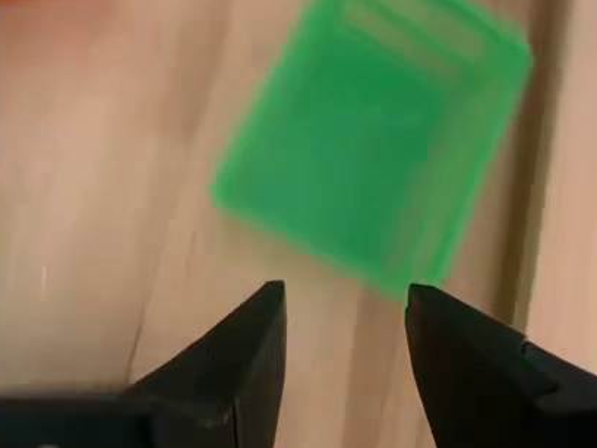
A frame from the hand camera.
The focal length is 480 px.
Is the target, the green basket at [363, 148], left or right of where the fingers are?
right

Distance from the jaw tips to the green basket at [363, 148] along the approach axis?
approximately 18.2 cm

